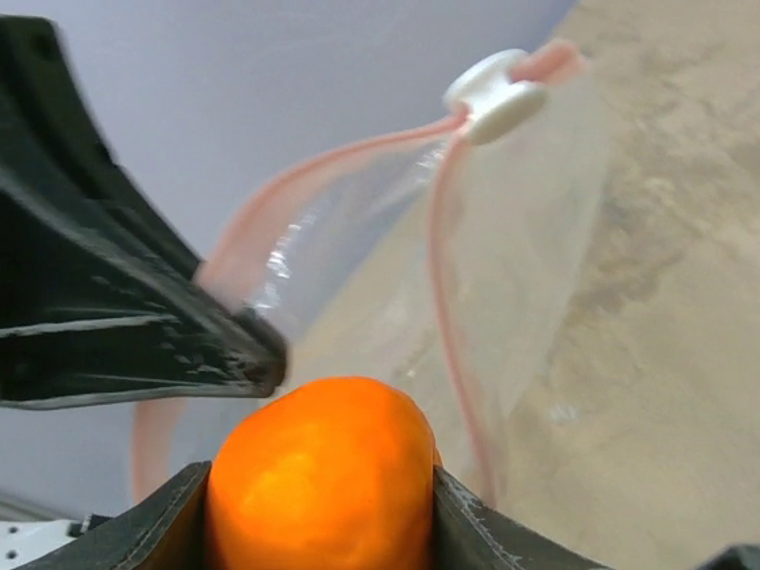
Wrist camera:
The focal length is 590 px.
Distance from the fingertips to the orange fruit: 1.4 in.
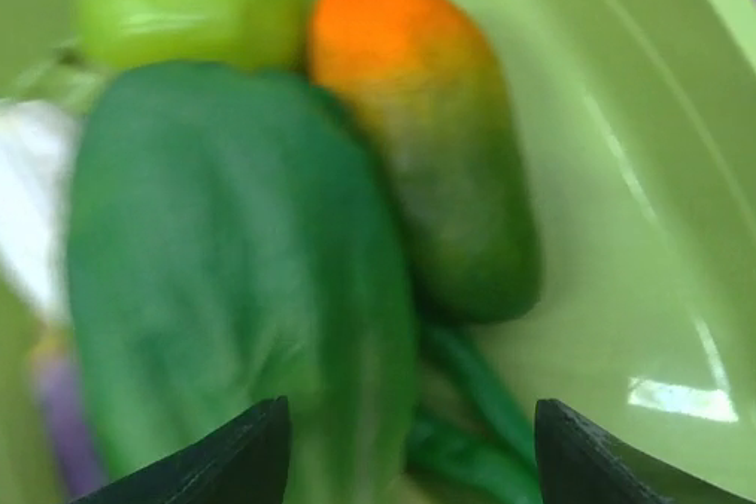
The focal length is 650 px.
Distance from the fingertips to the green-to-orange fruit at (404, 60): 4.1 in.
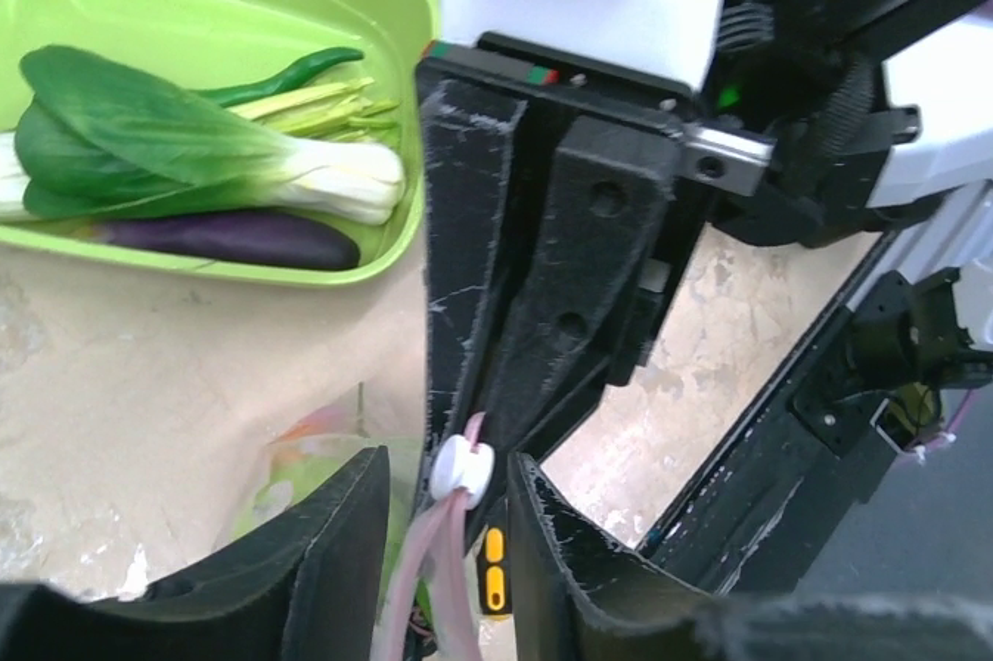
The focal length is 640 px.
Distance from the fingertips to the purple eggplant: 13.2 in.
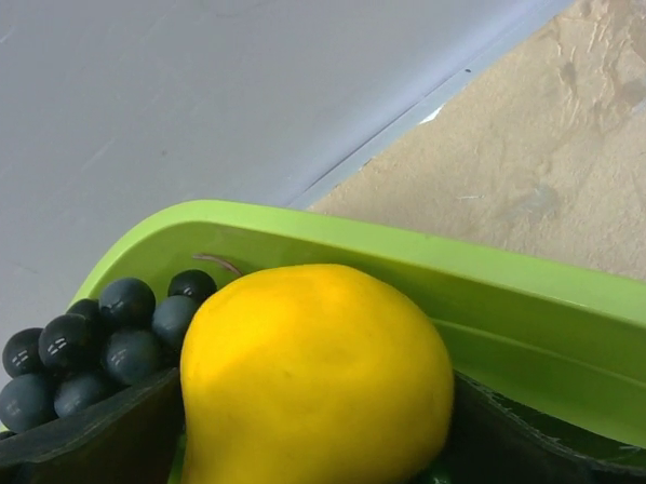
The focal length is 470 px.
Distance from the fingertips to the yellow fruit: 2.2 in.
